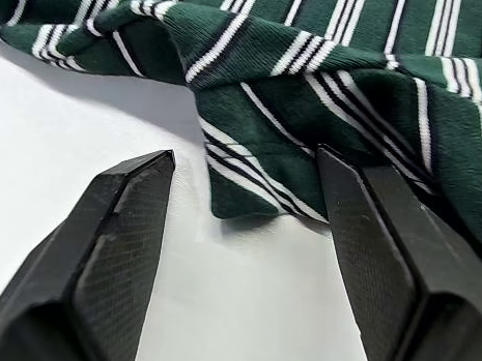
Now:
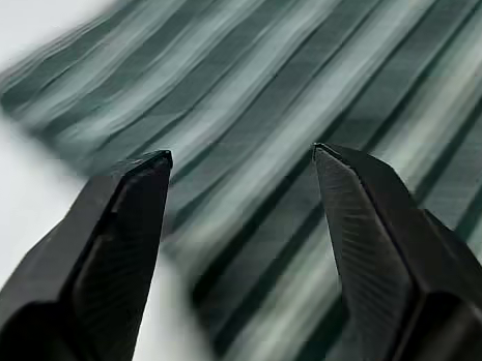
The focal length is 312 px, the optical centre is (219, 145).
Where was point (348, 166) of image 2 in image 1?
on the gripper
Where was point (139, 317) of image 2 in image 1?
on the gripper
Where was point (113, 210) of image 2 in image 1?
on the gripper
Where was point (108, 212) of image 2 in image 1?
on the gripper
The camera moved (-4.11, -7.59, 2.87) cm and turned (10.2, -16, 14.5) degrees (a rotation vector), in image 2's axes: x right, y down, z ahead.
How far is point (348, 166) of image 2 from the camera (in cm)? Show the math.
Match in image 1: it moves with the camera, so can't triangulate
Depth by eye ~ 7.6 cm
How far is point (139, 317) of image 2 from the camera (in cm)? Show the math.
Match in image 1: it moves with the camera, so can't triangulate
Depth by eye ~ 7.4 cm
